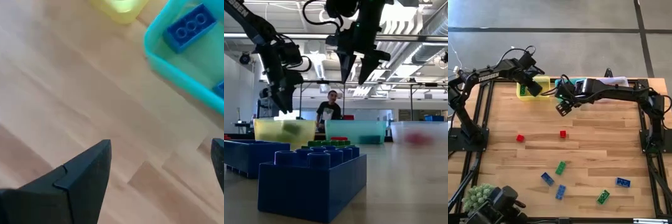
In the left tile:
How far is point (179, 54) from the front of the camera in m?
0.269

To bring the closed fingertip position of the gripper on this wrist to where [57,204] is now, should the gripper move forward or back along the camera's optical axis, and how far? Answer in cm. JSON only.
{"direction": "back", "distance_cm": 5.0}

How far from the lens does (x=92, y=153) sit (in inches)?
3.49

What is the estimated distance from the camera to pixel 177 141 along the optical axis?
10.28 inches

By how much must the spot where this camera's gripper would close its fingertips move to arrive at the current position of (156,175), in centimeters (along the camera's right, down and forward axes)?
(3.1, 6.6, 15.5)

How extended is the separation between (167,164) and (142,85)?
0.111 m

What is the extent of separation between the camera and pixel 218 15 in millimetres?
264

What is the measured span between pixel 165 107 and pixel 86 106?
0.106 m

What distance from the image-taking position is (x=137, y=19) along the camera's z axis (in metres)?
0.282

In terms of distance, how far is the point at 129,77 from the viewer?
0.275 metres

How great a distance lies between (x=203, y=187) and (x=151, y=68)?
0.572 feet

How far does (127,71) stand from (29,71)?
13.1cm

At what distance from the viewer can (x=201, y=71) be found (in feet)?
0.866

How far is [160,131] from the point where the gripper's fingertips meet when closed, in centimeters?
16.3

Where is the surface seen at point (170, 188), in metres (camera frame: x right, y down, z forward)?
(0.077, 0.101, 0.257)

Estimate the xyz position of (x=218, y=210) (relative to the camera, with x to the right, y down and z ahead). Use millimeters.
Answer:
(141, 132, 248)

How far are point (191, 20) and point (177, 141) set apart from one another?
160mm

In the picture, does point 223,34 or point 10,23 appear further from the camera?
point 10,23

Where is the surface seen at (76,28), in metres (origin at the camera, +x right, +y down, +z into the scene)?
(-0.047, -0.116, 0.289)

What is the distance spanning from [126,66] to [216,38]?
133 millimetres

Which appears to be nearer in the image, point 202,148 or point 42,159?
point 202,148

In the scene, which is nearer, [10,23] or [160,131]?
[160,131]

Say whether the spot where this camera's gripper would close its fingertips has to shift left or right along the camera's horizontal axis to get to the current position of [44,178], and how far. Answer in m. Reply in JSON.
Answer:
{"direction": "left", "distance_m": 0.050}

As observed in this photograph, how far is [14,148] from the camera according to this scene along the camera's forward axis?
0.931ft

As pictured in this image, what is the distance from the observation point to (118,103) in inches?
10.79
